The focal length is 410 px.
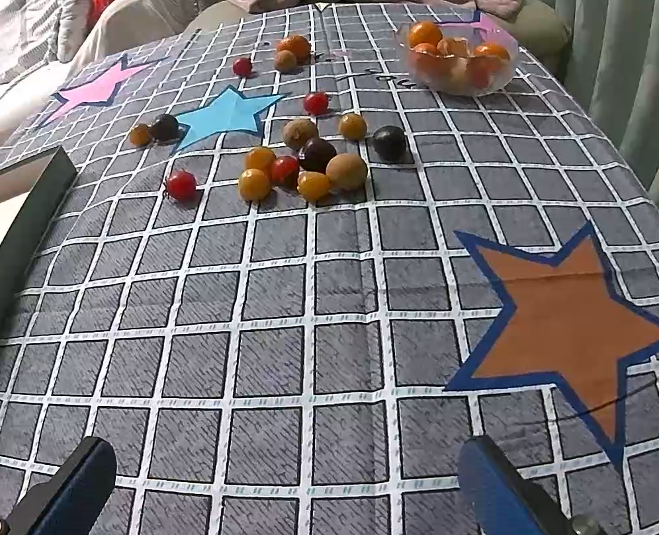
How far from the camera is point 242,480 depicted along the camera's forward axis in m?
0.16

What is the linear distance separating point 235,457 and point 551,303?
0.603 feet

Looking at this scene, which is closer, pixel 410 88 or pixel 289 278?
pixel 289 278

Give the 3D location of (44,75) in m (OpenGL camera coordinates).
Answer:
(-0.898, 0.681, -0.993)

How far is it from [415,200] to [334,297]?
94 mm

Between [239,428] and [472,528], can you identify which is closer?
[472,528]

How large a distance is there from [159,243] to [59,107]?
46.4 centimetres

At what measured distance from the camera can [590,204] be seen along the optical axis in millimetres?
254

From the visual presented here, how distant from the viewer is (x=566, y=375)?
0.17 meters

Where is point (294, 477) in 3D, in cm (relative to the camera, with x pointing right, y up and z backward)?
(-1.4, -9.0, -15.8)

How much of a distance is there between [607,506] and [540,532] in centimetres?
12.4

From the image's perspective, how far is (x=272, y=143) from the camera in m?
0.32

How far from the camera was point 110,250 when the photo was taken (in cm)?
26.4

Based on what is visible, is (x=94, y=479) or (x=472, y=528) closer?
(x=94, y=479)

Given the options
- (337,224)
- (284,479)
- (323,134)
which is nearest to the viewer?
(284,479)

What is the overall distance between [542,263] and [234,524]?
0.22 m

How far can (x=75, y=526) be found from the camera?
0.07 metres

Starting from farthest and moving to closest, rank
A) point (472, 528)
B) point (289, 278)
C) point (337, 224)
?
point (337, 224) > point (289, 278) > point (472, 528)

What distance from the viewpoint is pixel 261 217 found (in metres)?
0.27

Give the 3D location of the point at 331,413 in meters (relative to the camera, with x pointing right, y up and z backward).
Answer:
(0.001, -0.066, -0.176)

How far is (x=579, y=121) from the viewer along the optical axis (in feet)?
1.06

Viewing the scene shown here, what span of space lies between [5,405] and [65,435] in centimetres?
6.3

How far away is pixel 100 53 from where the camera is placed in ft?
2.85
